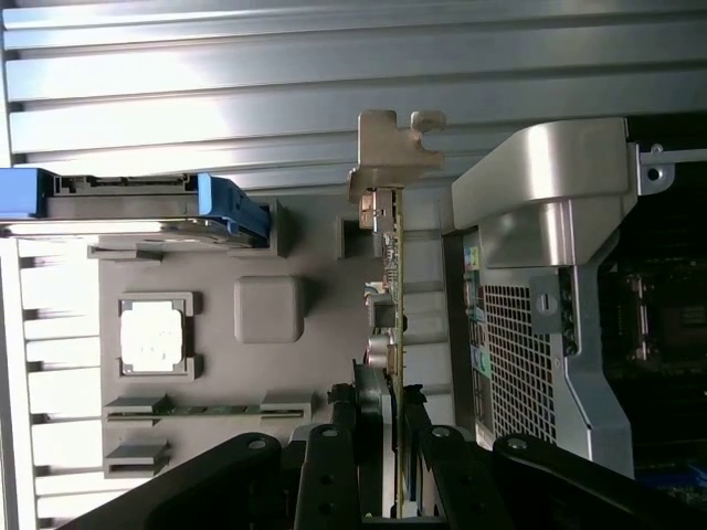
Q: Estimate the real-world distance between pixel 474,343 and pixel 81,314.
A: about 295 mm
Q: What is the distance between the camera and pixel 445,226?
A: about 305 mm
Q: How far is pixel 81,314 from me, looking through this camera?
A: about 330 mm
